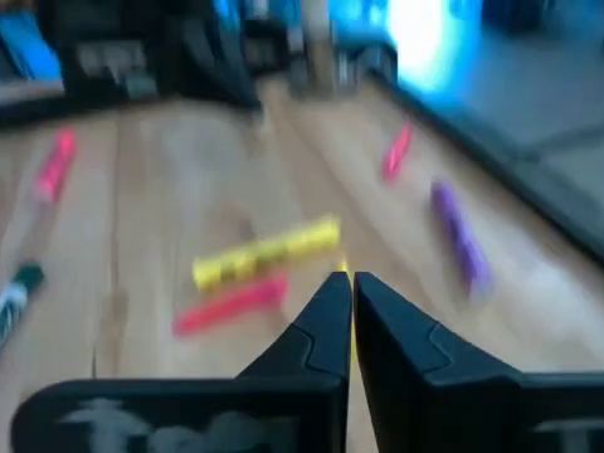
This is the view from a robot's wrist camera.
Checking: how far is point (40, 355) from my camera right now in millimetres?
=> Around 287 mm.
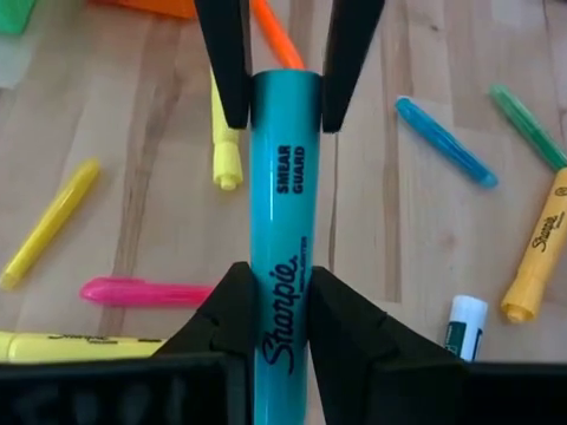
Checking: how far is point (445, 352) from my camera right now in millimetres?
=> Around 63 mm.
